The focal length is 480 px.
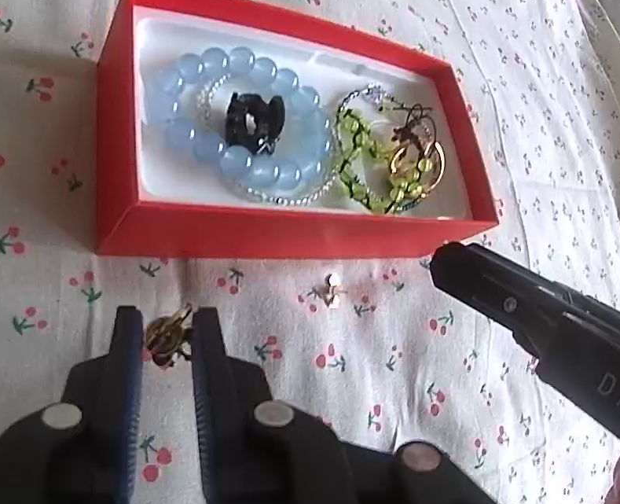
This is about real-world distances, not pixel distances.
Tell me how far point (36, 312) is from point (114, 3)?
14.9cm

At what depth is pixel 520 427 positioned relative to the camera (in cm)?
28.8

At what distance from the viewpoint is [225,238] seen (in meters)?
0.17

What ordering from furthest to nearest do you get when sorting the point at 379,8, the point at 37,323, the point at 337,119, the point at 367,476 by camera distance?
the point at 379,8, the point at 337,119, the point at 37,323, the point at 367,476

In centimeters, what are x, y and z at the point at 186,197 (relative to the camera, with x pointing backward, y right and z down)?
(-15.9, -4.2, -1.8)

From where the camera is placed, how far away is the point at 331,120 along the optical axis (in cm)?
21.3

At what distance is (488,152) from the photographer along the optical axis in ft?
1.12

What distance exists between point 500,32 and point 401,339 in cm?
34.6

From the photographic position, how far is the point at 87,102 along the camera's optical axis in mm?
177

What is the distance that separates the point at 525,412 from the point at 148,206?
28.7 cm

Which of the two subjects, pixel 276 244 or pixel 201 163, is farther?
pixel 276 244

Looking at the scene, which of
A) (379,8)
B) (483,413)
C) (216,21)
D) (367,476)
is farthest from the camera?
(379,8)

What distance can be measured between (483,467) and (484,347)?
72 millimetres

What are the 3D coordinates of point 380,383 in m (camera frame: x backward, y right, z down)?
(-0.237, 0.038, 0.065)

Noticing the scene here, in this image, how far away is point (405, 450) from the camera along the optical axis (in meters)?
0.08

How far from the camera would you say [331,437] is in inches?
3.13

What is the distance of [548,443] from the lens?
307 mm

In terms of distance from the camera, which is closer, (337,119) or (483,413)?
(337,119)

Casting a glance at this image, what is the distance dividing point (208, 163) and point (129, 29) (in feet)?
0.18

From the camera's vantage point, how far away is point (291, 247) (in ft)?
0.65

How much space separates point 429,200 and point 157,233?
134mm

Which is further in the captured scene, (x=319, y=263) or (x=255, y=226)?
(x=319, y=263)

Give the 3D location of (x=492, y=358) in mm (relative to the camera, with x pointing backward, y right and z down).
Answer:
(-287, 118, 67)
